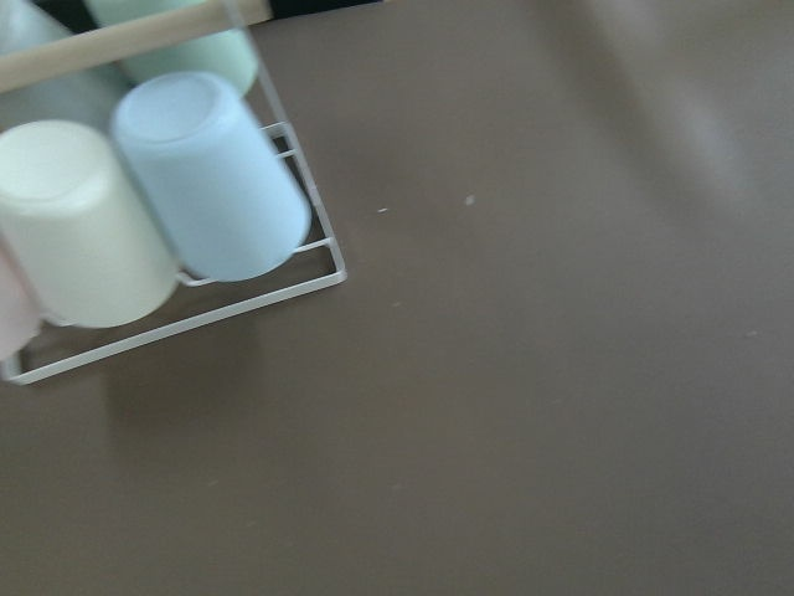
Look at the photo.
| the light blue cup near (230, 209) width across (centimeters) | 6 |
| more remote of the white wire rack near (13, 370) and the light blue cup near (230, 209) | white wire rack |
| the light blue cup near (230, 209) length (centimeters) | 10 |
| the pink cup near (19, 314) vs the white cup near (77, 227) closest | white cup |
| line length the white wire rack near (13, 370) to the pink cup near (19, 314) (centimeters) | 10 |
